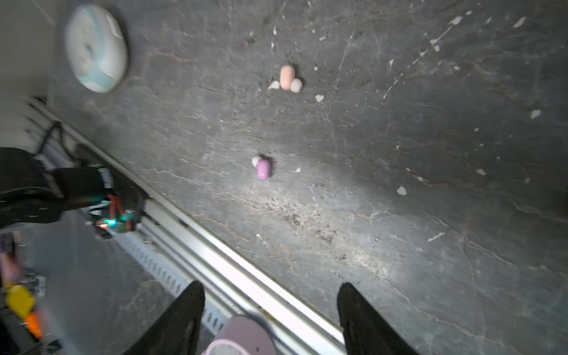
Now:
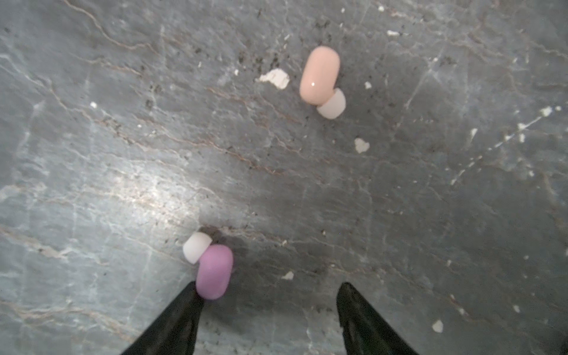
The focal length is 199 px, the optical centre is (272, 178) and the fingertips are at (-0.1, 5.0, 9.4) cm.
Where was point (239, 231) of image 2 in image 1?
[273, 153]
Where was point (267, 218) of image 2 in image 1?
[283, 145]
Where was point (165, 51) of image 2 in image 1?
[236, 94]
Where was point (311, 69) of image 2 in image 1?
[281, 77]
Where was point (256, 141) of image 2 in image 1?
[272, 113]
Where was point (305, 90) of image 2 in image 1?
[282, 85]
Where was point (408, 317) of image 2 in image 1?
[375, 186]
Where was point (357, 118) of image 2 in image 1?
[314, 86]
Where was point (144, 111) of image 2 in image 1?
[234, 117]
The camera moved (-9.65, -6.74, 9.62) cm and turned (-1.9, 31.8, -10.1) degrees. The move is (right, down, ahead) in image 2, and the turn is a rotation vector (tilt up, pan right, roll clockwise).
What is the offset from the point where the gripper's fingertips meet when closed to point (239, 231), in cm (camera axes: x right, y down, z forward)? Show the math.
Same point in image 1: (273, 153)
Lens distortion: small, but non-square pixels can throw off triangulation
Depth by eye ≈ 9.7 cm
Right of the camera ≈ -1.6 cm
Down from the camera ≈ 2.4 cm
From the fingertips = (right, down, depth) − fingertips = (-1.6, 2.4, 9.7) − (-0.1, 5.0, 9.4) = (-1.5, -2.6, 0.3) cm
Is that point where the fingertips would close? no
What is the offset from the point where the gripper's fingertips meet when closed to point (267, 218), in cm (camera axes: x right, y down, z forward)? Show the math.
Same point in image 1: (283, 145)
Lens distortion: small
Without the rotation = (283, 145) rotated by (1.9, -31.8, 10.1) degrees = (171, 125)
Shift in x = 171 − 267 = -96 px
Pixels from centre = 171 − 272 = -101 px
Depth = (focal length × move right − pixels from centre × move ahead) ÷ shift = (199 × (-9.65) − (-101) × 9.62) ÷ (-96) = (-1920.35 − (-971.62)) ÷ (-96) = -948.73 ÷ (-96) = 9.9 cm
Right of the camera = (x − centre x) × depth ÷ focal length = (267 − 272) × 9.9 ÷ 199 = -0.2 cm
Down from the camera = (y − centre y) × depth ÷ focal length = (218 − 178) × 9.9 ÷ 199 = 2.0 cm
From the fingertips = (right, down, depth) − fingertips = (-0.2, 2.0, 9.9) − (-0.1, 5.0, 9.4) = (-0.1, -3.0, 0.5) cm
Is that point where the fingertips would close? no
